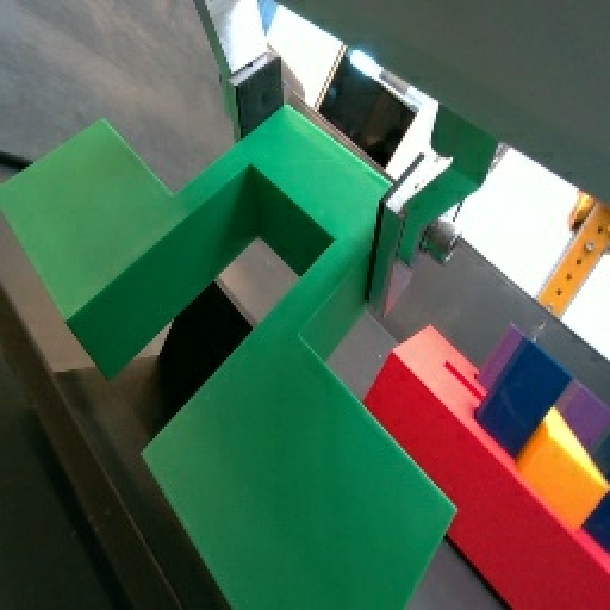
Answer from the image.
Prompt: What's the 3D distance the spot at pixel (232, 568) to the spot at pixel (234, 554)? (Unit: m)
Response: 0.002

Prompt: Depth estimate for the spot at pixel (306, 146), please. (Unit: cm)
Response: 14.2

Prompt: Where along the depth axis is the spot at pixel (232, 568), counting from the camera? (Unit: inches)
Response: 3.1

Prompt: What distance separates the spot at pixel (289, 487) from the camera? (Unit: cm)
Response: 8.7

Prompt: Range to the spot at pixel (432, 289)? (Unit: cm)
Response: 53.5

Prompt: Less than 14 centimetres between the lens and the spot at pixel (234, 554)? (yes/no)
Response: Yes.

